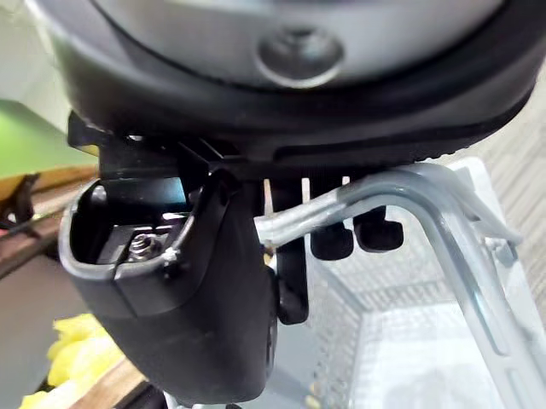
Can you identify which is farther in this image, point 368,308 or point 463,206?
point 368,308

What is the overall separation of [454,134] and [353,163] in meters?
0.023

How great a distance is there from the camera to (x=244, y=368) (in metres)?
0.070

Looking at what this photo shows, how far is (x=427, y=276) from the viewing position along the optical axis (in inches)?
14.41

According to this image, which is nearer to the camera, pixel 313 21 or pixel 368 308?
pixel 313 21

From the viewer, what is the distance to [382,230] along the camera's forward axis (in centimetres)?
13.0

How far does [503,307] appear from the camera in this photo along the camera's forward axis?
78mm

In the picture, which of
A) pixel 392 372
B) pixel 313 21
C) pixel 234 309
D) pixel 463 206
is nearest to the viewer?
pixel 313 21

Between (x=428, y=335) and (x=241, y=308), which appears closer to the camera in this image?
(x=241, y=308)

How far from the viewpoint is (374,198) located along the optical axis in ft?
0.276

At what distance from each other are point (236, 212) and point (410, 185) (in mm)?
53

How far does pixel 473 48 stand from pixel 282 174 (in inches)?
2.00

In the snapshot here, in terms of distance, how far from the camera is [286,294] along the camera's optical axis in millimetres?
115

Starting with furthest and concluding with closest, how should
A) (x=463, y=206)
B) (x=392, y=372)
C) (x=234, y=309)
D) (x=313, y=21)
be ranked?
(x=392, y=372) → (x=463, y=206) → (x=234, y=309) → (x=313, y=21)

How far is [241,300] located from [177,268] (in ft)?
0.081

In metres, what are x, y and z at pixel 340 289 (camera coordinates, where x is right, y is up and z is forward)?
(0.099, -0.126, 0.404)

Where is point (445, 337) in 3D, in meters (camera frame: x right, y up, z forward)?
(0.223, -0.172, 0.344)

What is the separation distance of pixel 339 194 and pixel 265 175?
0.027 meters

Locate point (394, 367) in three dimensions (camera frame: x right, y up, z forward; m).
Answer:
(0.160, -0.217, 0.355)

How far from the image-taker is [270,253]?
120 millimetres

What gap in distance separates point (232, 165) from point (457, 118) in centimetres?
5.5

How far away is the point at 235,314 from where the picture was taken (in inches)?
2.53

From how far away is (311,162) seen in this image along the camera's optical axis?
6.9cm
